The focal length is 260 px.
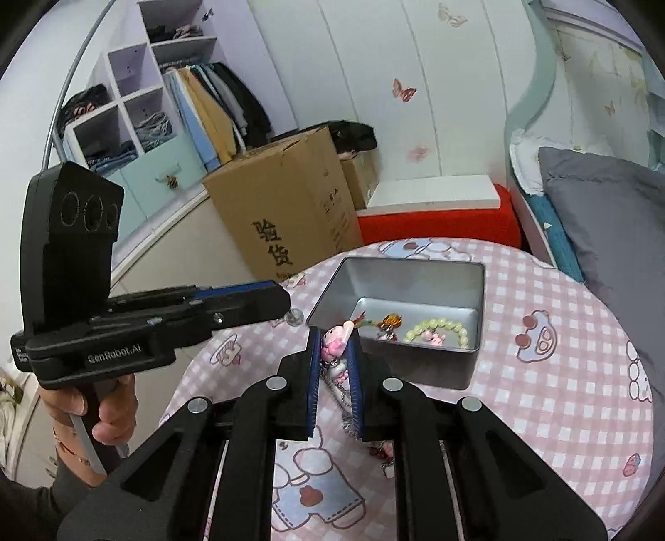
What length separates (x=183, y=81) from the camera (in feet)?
2.538

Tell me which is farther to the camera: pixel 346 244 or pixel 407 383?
pixel 346 244

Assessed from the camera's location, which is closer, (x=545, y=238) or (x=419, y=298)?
(x=419, y=298)

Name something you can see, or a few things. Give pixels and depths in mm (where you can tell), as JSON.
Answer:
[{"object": "open silver tin", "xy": [411, 271], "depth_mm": 245}, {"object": "large cardboard box", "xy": [286, 208], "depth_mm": 842}, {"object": "pale bead bracelet", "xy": [440, 329]}, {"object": "pink charm chain", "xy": [334, 341]}, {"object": "amber charm", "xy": [390, 321], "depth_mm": 264}]

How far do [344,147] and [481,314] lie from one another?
1057 millimetres

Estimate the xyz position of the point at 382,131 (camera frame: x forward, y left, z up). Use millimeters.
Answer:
(1185, -268, 727)

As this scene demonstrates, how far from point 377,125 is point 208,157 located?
0.847 m

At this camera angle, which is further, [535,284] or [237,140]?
[237,140]

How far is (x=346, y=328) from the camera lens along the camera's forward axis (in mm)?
119

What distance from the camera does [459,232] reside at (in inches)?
40.81

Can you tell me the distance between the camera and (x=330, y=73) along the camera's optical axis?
103.5 cm

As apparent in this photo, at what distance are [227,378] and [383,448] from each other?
19.9cm

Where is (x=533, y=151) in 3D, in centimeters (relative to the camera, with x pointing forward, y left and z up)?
(81.6, -93.3, 55.2)

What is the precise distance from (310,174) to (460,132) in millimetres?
845

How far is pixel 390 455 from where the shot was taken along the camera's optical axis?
0.161m

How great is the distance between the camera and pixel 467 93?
88.3 centimetres

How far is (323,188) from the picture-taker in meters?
0.872

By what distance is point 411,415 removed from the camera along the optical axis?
64 millimetres
